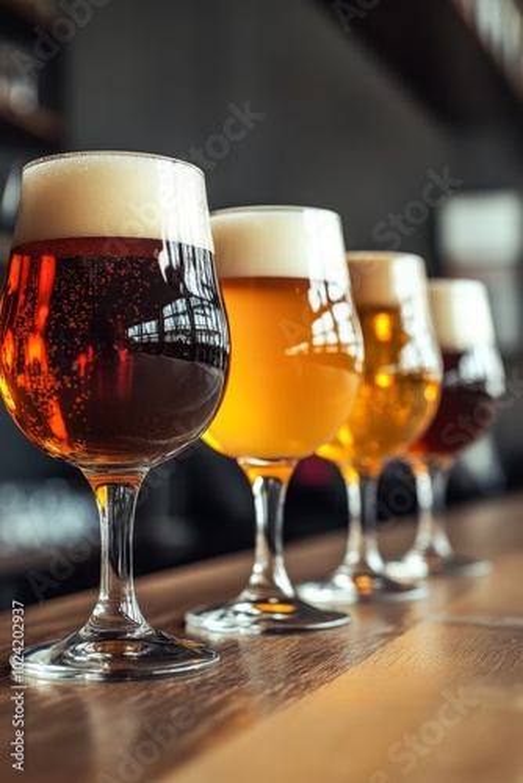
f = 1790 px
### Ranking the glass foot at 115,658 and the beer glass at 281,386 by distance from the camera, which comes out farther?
The beer glass.

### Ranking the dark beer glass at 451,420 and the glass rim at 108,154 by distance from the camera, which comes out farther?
The dark beer glass.

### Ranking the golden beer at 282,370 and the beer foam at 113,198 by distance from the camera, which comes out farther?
The golden beer.

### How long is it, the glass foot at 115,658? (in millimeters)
Approximately 68 mm.

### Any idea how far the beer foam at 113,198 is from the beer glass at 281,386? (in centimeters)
Approximately 12.8 cm.

